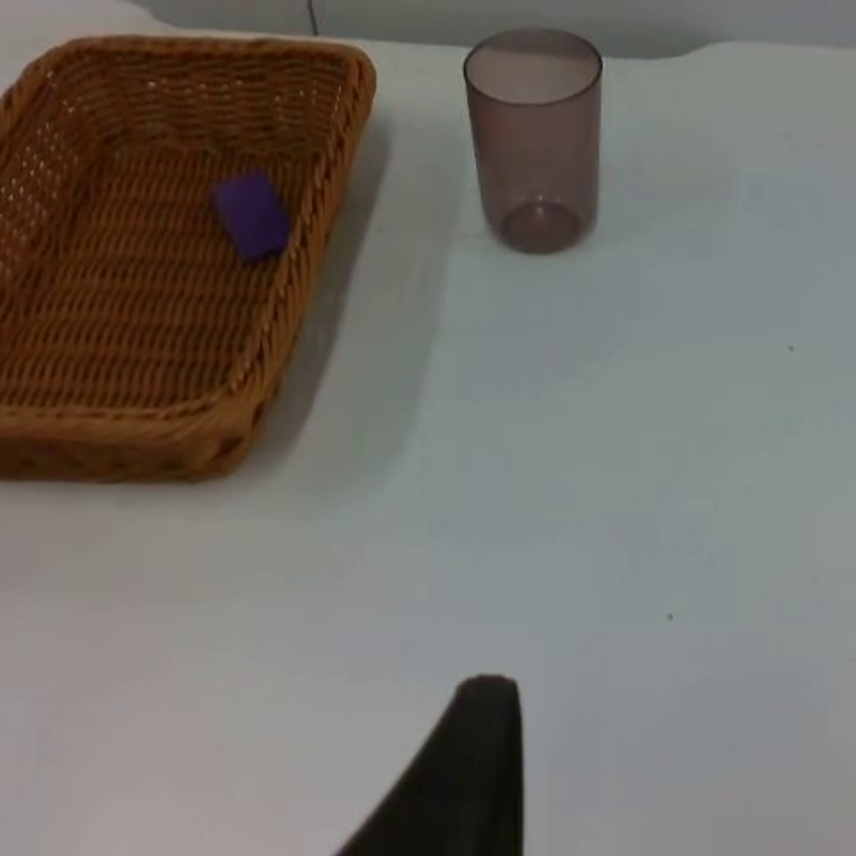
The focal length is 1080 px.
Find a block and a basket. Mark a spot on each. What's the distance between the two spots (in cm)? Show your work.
Block: pixel (252, 214), depth ≈ 57.3 cm
Basket: pixel (125, 437), depth ≈ 45.6 cm
Gap across the image ≈ 12.1 cm
Depth gap = 57.3 − 45.6 = 11.7 cm
Distance = √(gap across the image² + depth gap²) = √(12.1² + 11.7²) = 16.8 cm
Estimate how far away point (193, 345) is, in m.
0.546
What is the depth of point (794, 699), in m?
0.419
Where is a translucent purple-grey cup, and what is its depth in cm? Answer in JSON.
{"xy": [532, 141], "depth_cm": 53.1}
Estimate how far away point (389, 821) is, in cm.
8.4
